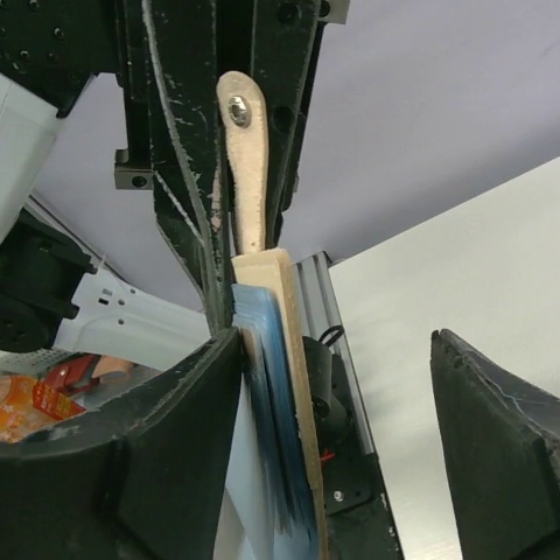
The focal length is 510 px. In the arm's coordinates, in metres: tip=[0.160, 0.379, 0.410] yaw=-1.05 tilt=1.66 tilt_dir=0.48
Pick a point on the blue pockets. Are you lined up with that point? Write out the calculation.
Blue pockets: pixel (264, 373)
Going straight down, the gripper lands: below the image
Gap right in the image ≈ -0.017 m
Gap up in the image ≈ -0.013 m (as if seen from straight overhead; perspective puts the point's pixel above the landing spot)
Image right, in the arm's axes = (cos(yaw), sin(yaw)) = (cos(-1.05), sin(-1.05)) = (0.498, -0.867)
Image up, in the arm's axes = (-sin(yaw), cos(yaw)) = (0.867, 0.498)
Move = gap right × image right + gap up × image up = -0.017 × (0.498, -0.867) + (-0.013) × (0.867, 0.498) = (-0.020, 0.008) m
Target = tip + move = (0.160, 0.379) + (-0.020, 0.008) = (0.140, 0.387) m
Distance to move = √((-0.020)² + 0.008²) = 0.022 m
Lined up (within 0.02 m)? 0.022 ≥ 0.02, so no
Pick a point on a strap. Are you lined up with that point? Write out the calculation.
Strap: pixel (244, 163)
Going straight down, the gripper lands: below the image
Gap right in the image ≈ -0.016 m
Gap up in the image ≈ 0.052 m
Image right, in the arm's axes = (cos(yaw), sin(yaw)) = (cos(-1.05), sin(-1.05)) = (0.498, -0.867)
Image up, in the arm's axes = (-sin(yaw), cos(yaw)) = (0.867, 0.498)
Move = gap right × image right + gap up × image up = -0.016 × (0.498, -0.867) + 0.052 × (0.867, 0.498) = (0.037, 0.040) m
Target = tip + move = (0.160, 0.379) + (0.037, 0.040) = (0.197, 0.419) m
Distance to move = √(0.037² + 0.040²) = 0.054 m
Lined up (within 0.02 m)? 0.054 ≥ 0.02, so no
